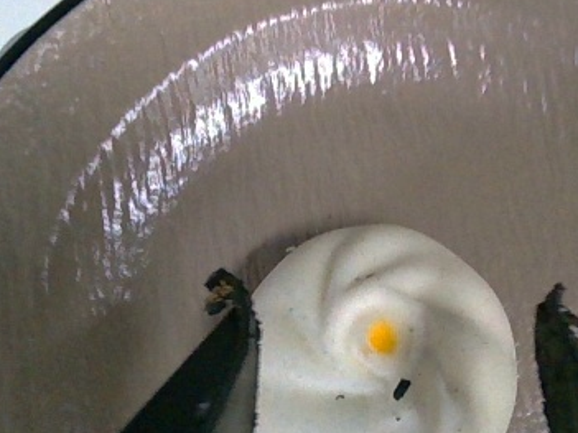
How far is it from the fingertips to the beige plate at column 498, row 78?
3.5in
